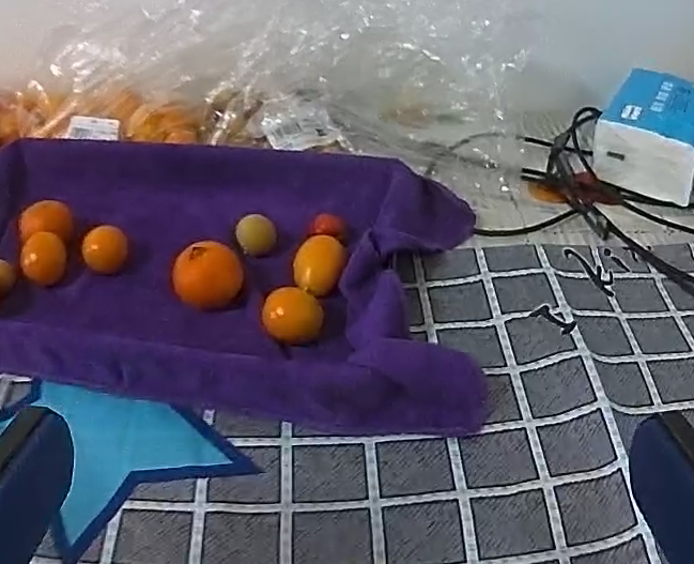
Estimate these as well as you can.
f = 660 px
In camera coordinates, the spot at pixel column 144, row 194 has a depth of 49.2 cm.
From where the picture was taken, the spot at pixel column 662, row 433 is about 9.7 cm away.
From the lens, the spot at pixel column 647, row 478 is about 10.0 cm away.
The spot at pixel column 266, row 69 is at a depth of 53.2 cm.
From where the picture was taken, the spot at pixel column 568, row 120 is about 60.9 cm away.
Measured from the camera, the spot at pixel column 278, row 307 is 36.8 cm away.
